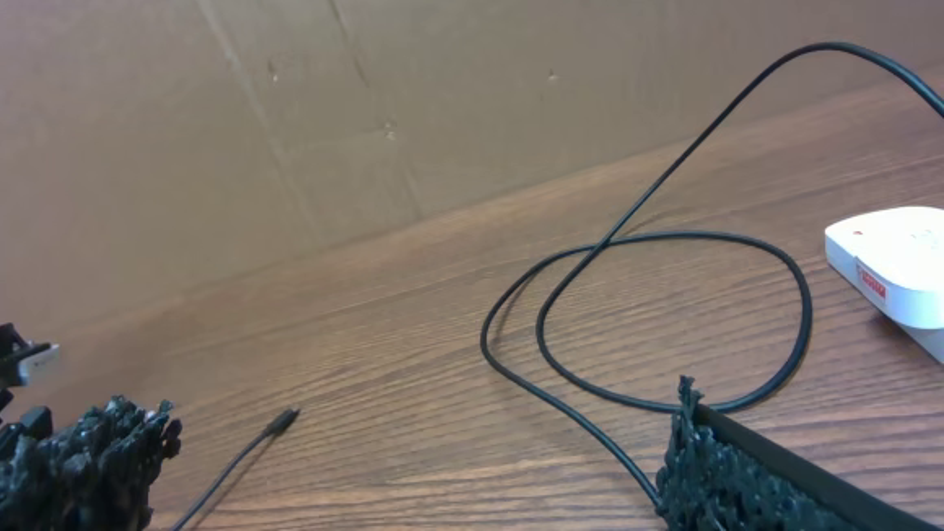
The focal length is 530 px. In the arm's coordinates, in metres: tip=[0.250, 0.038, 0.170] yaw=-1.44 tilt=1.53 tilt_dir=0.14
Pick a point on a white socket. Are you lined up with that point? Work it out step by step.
White socket: pixel (895, 263)
Spot straight below the gripper: below the picture
Gap right in the picture ≈ 0.197 m
Gap up in the picture ≈ 0.157 m
Picture right, in the arm's axes = (cos(yaw), sin(yaw)) = (cos(-1.44), sin(-1.44)) = (0.130, -0.991)
Picture up, in the arm's axes = (-sin(yaw), cos(yaw)) = (0.991, 0.130)
Move = gap right × picture right + gap up × picture up = 0.197 × (0.130, -0.991) + 0.157 × (0.991, 0.130) = (0.181, -0.175) m
Target = tip + move = (0.250, 0.038) + (0.181, -0.175) = (0.431, -0.137) m
Distance to move = √(0.181² + (-0.175)²) = 0.252 m
Lined up (within 0.02 m)? 0.252 ≥ 0.02, so no
